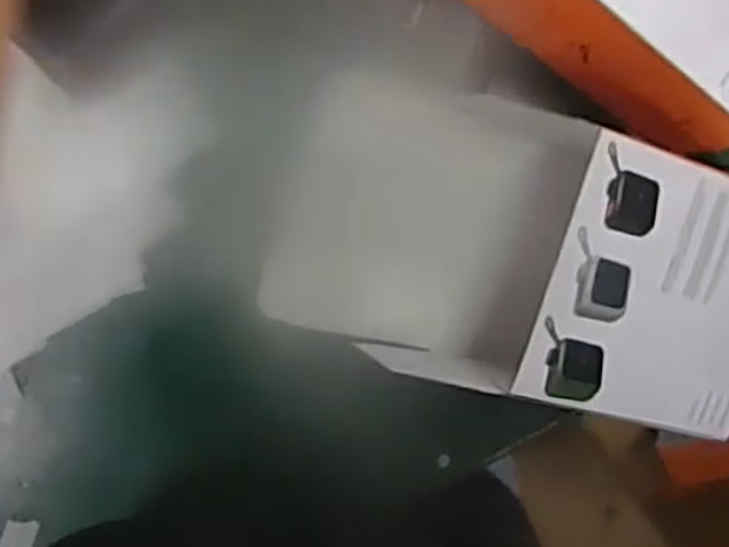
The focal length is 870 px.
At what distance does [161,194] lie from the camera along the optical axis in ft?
1.33

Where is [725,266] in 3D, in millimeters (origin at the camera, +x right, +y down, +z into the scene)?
(135, -3, 326)

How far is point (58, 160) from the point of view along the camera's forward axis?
0.39 meters

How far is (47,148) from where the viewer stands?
389mm

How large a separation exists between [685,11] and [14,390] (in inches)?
12.76

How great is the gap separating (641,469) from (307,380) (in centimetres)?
76.5

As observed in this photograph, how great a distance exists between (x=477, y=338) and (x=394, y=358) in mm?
35

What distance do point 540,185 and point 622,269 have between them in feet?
0.18

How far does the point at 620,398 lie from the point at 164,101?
235 mm

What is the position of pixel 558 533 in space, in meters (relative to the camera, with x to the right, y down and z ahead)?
(0.254, 0.341, 1.140)

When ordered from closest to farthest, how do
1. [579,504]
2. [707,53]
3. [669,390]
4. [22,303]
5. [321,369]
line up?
[707,53]
[669,390]
[22,303]
[321,369]
[579,504]

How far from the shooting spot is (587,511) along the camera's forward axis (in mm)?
1125

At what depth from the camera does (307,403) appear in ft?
1.48

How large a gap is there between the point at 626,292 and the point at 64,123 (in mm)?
251

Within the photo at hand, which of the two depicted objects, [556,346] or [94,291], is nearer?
[556,346]

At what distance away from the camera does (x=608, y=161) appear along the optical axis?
0.29 metres

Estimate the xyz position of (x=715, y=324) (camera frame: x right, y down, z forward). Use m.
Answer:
(0.134, 0.019, 0.331)

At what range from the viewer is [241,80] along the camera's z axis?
0.41 m

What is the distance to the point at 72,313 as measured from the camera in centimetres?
40.3

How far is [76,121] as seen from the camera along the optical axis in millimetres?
390

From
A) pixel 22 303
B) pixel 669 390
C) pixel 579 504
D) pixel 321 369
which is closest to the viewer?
pixel 669 390

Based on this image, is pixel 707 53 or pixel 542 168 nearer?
pixel 707 53

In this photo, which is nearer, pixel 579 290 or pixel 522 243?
pixel 579 290
